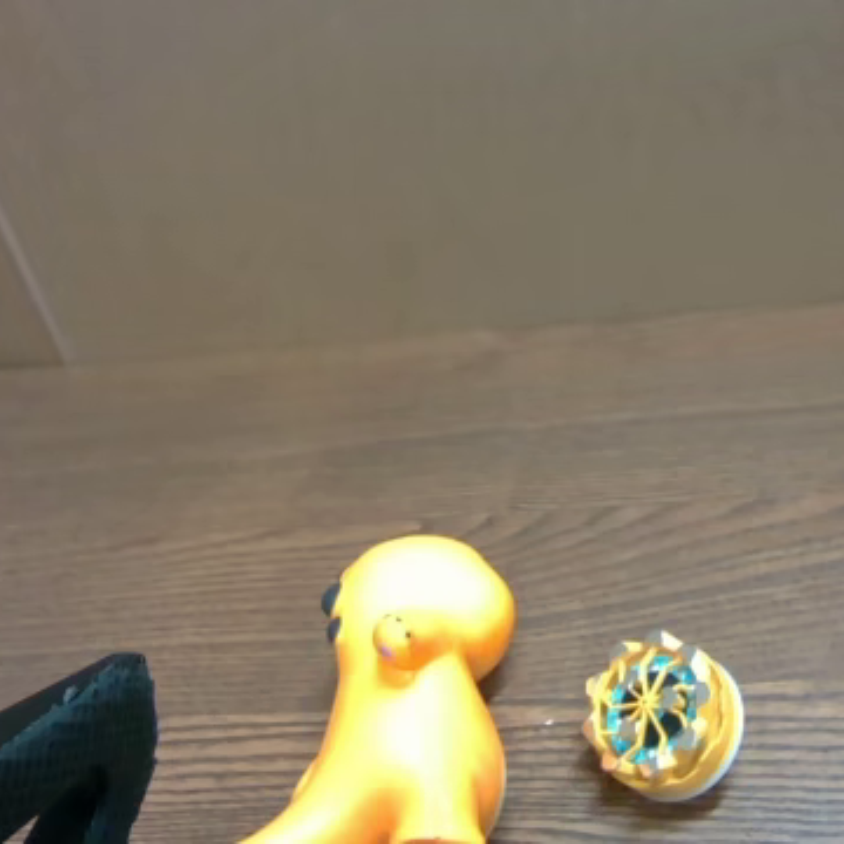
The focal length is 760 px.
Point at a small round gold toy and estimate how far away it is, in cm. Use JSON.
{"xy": [664, 723], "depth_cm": 24.6}
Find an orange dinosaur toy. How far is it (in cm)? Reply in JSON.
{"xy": [404, 777], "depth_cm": 20.3}
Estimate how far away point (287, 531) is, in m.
0.41
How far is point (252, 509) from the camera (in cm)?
42.8
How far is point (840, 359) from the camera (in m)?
0.51
